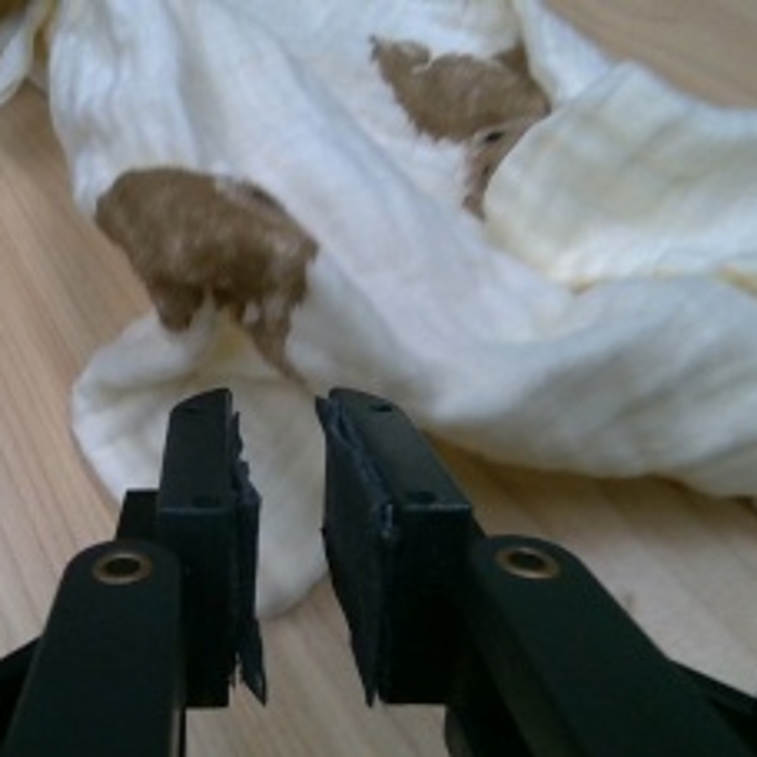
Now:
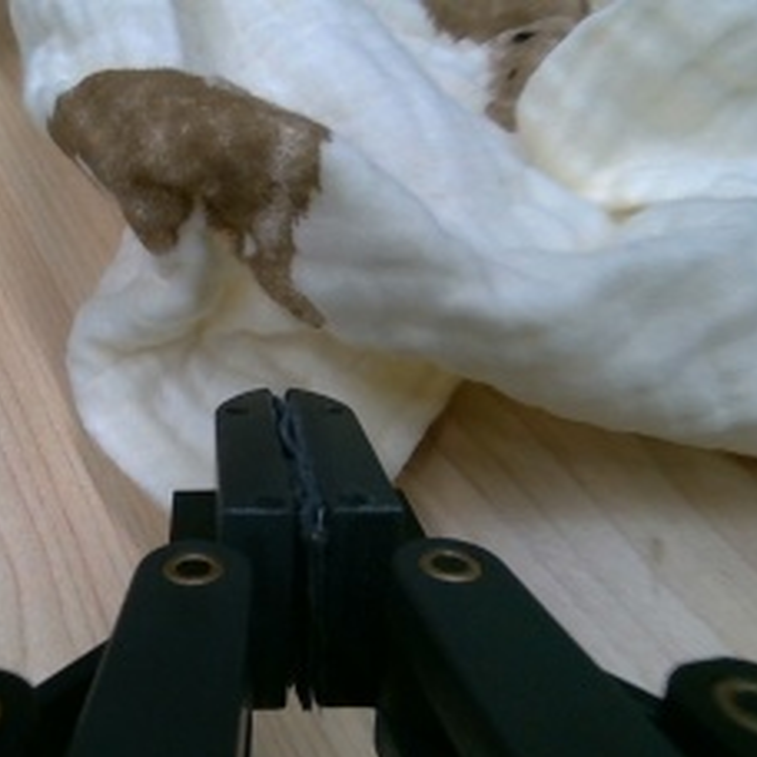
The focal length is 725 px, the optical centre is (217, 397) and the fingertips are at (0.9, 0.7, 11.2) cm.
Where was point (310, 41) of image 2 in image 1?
[299, 140]
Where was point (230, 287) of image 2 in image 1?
[229, 340]
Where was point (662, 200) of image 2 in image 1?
[616, 277]
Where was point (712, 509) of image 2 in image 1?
[652, 533]
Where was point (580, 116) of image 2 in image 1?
[539, 207]
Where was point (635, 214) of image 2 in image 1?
[586, 291]
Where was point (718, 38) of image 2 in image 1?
[651, 137]
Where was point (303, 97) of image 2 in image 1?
[294, 189]
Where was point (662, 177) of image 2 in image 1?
[617, 256]
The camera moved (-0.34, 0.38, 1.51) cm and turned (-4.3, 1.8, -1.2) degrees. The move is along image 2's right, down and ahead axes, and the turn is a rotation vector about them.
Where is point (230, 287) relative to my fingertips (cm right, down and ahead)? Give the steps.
In image 1: (229, 340)
Lens distortion: small
With the camera's turn undone = (229, 340) rotated by (4.3, -1.8, 1.2) degrees = (208, 285)
Parallax in x = 208 - 230 = -22 px
Pixels from centre = 208 - 217 = -9 px
Depth = (focal length * move right - pixels from centre * move ahead) / parallax = (725 * (-0.34) - (-9) * 1.51) / (-22) = (-246.5 - (-13.59)) / (-22) = -232.91 / (-22) = 10.6 cm
Right of the camera = (x - centre x) * depth / focal length = (230 - 217) * 10.6 / 725 = 0.2 cm
Down from the camera = (y - centre y) * depth / focal length = (287 - 397) * 10.6 / 725 = -1.6 cm
Offset = (right, down, depth) - fingertips = (0.2, -1.6, 10.6) - (0.9, 0.7, 11.2) = (-0.7, -2.3, -0.6) cm
If I closed now, would that point be between the fingertips? no
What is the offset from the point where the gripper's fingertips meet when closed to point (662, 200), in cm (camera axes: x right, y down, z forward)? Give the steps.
In image 1: (616, 277)
Lens distortion: small
With the camera's turn undone = (616, 277) rotated by (4.3, -1.8, 1.2) degrees = (595, 231)
Parallax in x = 595 - 662 = -67 px
Pixels from centre = 595 - 217 = 378 px
Depth = (focal length * move right - pixels from centre * move ahead) / parallax = (725 * (-0.34) - 378 * 1.51) / (-67) = (-246.5 - 570.78) / (-67) = -817.28 / (-67) = 12.2 cm
Right of the camera = (x - centre x) * depth / focal length = (662 - 217) * 12.2 / 725 = 7.5 cm
Down from the camera = (y - centre y) * depth / focal length = (200 - 397) * 12.2 / 725 = -3.3 cm
Offset = (right, down, depth) - fingertips = (7.5, -3.3, 12.2) - (0.9, 0.7, 11.2) = (6.6, -4.0, 1.0) cm
If I closed now, would that point be between the fingertips? no
